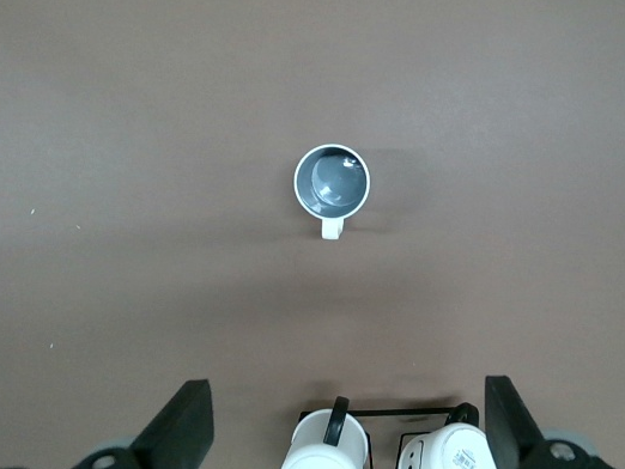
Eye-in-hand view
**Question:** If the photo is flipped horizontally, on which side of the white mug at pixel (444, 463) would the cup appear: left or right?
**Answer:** right

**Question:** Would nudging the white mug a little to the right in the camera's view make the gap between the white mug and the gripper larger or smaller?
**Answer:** larger

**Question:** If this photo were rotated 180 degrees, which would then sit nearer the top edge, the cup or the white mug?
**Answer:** the white mug

